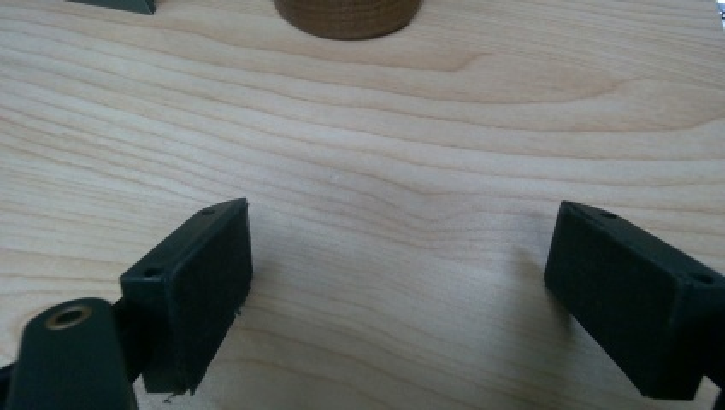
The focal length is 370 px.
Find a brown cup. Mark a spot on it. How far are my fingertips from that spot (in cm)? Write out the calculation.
Where the fingertips would meet: pixel (391, 226), depth: about 11.2 cm
Brown cup: pixel (334, 19), depth: about 13.7 cm
Forward = object depth - fingertip depth = 13.7 - 11.2 = 2.5 cm
Right of the fingertips: about -1.9 cm
Down from the fingertips: about -7.5 cm
Total distance = sqrt(forward^2 + right^2 + down^2) = sqrt(2.5^2 + (-1.9)^2 + (-7.5)^2) = 8.1 cm
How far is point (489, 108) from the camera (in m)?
0.129
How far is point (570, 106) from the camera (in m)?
0.129
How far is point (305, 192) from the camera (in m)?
0.114
